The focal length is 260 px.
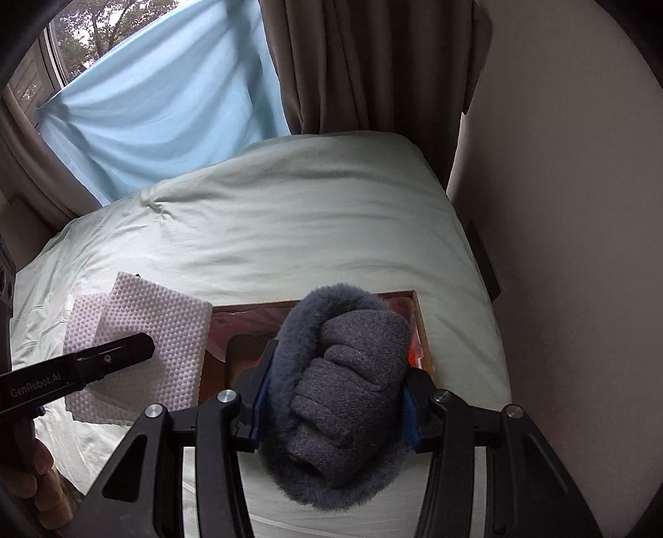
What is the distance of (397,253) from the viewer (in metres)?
0.449

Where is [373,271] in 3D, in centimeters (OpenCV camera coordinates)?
(7.3, -2.0, 43.9)

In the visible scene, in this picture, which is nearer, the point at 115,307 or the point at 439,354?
the point at 115,307

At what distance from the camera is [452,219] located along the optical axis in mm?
471

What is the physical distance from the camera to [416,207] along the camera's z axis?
496 millimetres

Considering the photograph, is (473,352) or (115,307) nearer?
(115,307)

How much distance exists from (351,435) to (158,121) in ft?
3.781

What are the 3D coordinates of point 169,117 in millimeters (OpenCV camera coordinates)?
(-634, -645, 675)

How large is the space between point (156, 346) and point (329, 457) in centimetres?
13.6

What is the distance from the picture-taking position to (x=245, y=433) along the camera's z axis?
0.211 feet

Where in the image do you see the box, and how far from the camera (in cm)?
[420, 323], 28.4 cm

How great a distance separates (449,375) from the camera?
339mm

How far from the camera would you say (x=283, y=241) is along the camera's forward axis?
0.498 meters

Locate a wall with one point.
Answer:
(559, 206)

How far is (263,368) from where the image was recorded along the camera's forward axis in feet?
0.309

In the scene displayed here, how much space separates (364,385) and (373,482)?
4.4 cm

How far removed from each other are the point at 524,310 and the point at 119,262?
1.083 meters

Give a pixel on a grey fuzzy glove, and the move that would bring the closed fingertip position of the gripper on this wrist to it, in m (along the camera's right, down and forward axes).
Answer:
[347, 384], offset (0.004, -0.001, -0.046)

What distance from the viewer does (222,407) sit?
0.069 meters

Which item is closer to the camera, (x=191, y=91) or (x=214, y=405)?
(x=214, y=405)
